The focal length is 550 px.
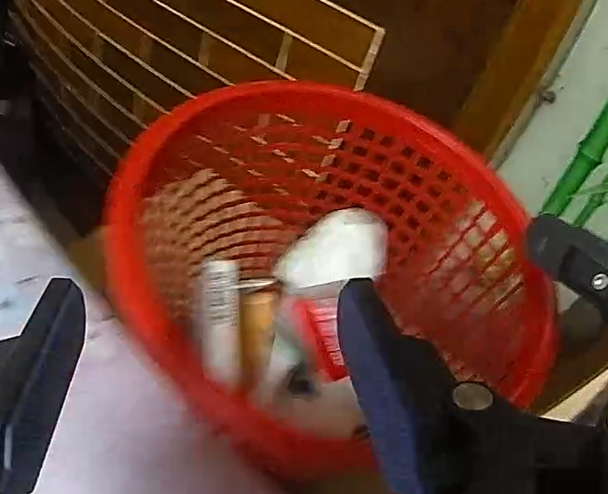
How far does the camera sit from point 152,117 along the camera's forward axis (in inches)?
29.72

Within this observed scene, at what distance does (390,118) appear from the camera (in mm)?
300

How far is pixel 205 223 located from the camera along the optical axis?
296 mm

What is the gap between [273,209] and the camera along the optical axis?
329 millimetres

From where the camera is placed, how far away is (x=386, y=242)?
0.313 metres

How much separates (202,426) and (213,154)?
0.139 metres

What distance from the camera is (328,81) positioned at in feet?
1.844

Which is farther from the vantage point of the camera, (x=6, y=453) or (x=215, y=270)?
(x=215, y=270)

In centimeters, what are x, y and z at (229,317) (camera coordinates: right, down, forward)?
(-4.0, 3.9, 29.6)

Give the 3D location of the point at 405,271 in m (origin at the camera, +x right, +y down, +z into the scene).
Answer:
(0.063, 0.017, 0.338)

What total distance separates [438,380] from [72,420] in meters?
0.148

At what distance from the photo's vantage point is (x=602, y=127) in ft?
1.767

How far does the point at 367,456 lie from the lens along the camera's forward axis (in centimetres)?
17.1

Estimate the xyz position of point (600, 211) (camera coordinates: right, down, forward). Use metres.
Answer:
(0.360, -0.027, 0.590)

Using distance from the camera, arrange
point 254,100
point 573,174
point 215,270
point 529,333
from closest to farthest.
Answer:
point 529,333 < point 254,100 < point 215,270 < point 573,174

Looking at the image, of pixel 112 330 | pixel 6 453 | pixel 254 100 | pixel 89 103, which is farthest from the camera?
pixel 89 103

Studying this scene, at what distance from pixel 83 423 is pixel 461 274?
0.694ft

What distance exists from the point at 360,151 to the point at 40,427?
0.868 feet

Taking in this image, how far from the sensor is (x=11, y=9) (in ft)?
2.913

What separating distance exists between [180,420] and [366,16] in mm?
423

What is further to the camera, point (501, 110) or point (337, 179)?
point (501, 110)

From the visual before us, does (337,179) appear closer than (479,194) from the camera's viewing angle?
No

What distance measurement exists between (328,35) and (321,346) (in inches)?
13.96
